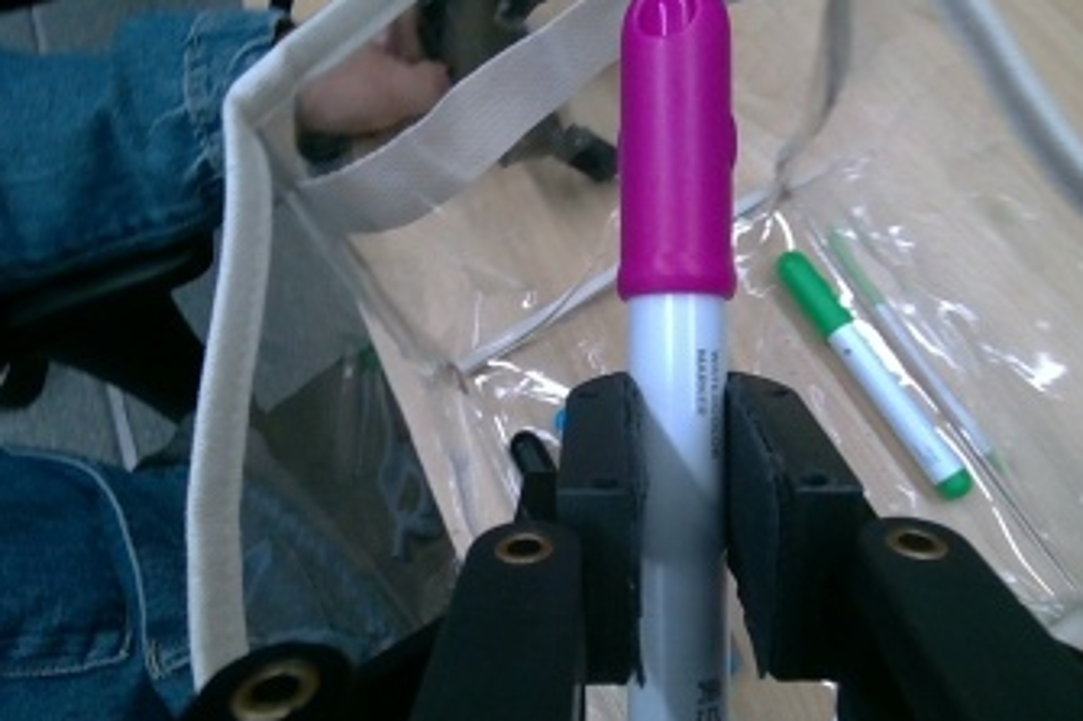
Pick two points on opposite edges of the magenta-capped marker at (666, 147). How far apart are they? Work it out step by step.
Actual span ≈ 1.7 cm
Edges: (622, 147), (735, 147)
Span in the image = 735 - 622 = 113 px
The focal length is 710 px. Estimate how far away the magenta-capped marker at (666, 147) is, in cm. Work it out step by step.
Distance from the camera = focal length * actual span / span in the image = 710 * 1.7 / 113 = 10.7 cm
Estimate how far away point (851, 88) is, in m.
0.379
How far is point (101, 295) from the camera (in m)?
0.384
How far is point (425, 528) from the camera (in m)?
0.361
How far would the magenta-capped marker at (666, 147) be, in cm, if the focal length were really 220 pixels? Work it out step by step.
Distance from the camera = focal length * actual span / span in the image = 220 * 1.7 / 113 = 3.3 cm
